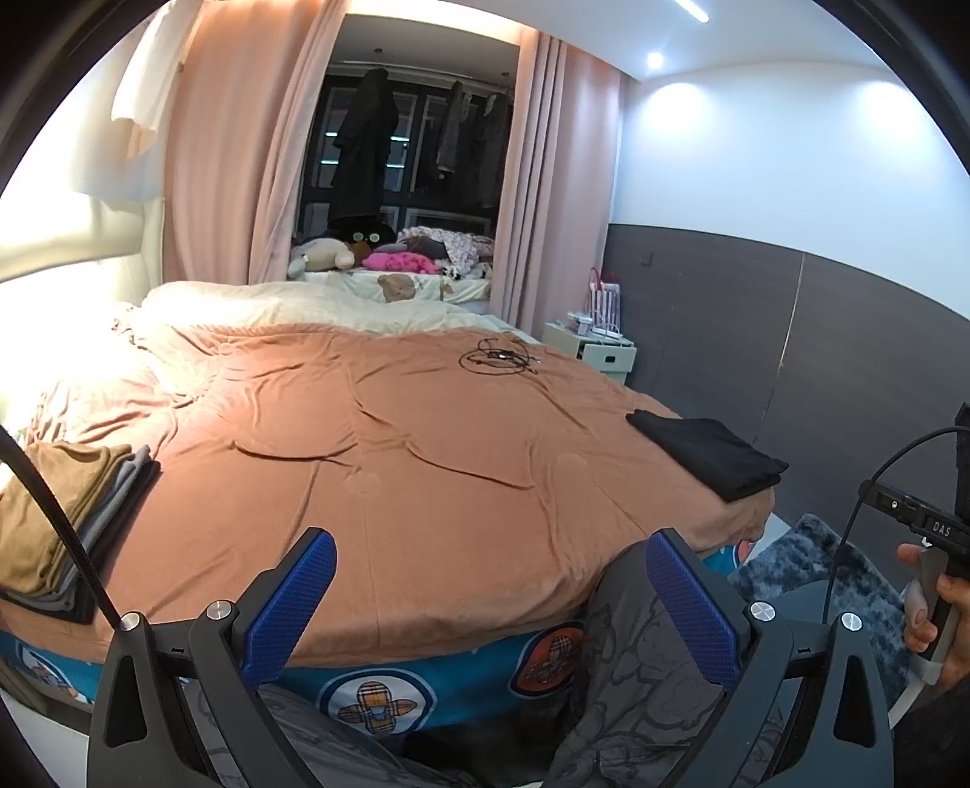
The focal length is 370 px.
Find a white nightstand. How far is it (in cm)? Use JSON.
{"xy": [607, 354], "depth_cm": 185.3}
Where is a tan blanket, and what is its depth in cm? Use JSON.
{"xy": [476, 504], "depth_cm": 50.7}
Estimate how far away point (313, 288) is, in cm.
131.9
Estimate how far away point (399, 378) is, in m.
0.921
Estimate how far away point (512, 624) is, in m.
0.373
